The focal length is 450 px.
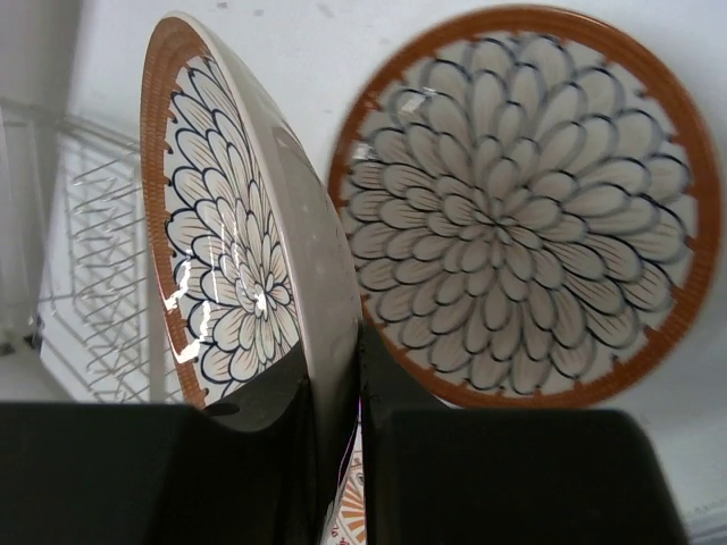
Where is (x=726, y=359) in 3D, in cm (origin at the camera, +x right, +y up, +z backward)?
(16.9, -3.7, -20.5)

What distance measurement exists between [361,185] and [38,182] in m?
0.645

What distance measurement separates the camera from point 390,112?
10.26 inches

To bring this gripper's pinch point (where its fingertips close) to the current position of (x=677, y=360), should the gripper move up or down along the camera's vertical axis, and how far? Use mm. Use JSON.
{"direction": "down", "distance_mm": 24}

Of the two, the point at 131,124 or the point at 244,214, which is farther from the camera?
the point at 131,124

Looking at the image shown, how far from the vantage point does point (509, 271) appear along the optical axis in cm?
25.2

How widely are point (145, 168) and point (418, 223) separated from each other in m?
0.159

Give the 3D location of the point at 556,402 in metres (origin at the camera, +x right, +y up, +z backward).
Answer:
(0.099, -0.063, -0.227)

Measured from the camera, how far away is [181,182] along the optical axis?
23.1cm

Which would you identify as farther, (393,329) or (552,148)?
(393,329)

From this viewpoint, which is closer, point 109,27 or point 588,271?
point 588,271

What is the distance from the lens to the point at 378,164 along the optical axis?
0.280 meters

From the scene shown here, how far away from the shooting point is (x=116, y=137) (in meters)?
0.522

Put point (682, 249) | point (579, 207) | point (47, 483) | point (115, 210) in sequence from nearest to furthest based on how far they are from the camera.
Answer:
point (47, 483), point (682, 249), point (579, 207), point (115, 210)

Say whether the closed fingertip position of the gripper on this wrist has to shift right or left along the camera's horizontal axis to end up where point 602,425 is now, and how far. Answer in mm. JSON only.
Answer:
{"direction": "right", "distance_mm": 24}

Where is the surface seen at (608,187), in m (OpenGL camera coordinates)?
(0.116, 0.044, -0.210)

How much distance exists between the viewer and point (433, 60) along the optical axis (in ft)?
0.766

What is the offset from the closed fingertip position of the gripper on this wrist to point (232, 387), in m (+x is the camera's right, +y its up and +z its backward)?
(-0.063, -0.041, -0.086)

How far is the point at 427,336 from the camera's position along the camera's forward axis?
0.285 metres

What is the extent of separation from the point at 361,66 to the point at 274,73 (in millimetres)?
86

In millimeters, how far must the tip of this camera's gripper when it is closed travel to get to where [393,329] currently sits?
144

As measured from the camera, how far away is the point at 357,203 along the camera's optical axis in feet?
0.955

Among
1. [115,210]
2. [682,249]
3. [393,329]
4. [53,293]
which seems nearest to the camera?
[682,249]

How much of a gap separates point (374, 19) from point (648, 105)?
17.6 centimetres

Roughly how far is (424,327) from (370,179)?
101mm

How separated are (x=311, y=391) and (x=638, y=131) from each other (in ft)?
0.603

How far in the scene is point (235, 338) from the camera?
239 millimetres
